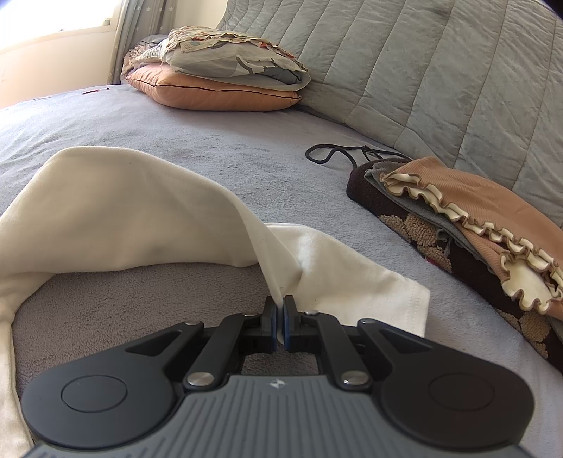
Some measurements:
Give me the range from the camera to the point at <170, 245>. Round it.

15 centimetres.

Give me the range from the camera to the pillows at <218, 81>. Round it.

52 centimetres.

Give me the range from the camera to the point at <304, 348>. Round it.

9 centimetres.

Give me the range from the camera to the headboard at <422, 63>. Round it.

43 centimetres.

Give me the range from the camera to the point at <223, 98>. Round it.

56 centimetres.

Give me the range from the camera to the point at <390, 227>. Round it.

27 centimetres.

